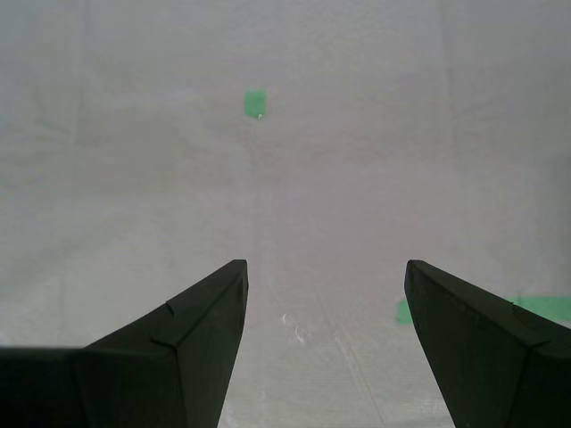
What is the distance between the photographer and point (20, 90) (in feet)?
1.101

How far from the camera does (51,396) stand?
0.116 feet

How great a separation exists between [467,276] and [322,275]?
11.4 centimetres

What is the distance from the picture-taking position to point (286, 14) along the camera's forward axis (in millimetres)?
330

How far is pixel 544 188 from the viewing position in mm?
284

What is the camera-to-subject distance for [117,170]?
1.026 feet

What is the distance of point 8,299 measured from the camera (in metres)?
0.296

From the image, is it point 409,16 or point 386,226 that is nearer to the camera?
point 386,226

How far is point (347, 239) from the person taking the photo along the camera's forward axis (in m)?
0.288

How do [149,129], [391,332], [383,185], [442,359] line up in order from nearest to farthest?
[442,359]
[391,332]
[383,185]
[149,129]

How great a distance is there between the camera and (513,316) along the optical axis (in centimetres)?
6.8

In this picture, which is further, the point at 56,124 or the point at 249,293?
the point at 56,124

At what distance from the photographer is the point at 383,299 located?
0.909 ft

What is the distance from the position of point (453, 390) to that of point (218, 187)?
0.834ft

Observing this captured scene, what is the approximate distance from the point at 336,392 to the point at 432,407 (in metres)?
0.072

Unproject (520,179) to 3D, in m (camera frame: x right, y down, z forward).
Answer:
(0.188, -0.031, 0.286)

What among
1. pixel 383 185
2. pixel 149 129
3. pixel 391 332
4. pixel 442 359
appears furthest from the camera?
pixel 149 129

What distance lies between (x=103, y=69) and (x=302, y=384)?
0.338m

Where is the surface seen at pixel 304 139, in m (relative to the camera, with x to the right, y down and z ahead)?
(0.010, -0.068, 0.306)

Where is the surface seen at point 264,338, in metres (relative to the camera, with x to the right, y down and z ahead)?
(-0.023, 0.096, 0.277)

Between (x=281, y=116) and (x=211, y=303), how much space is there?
0.261 m

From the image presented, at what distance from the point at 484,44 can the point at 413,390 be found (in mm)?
301

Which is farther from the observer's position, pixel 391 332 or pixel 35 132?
pixel 35 132
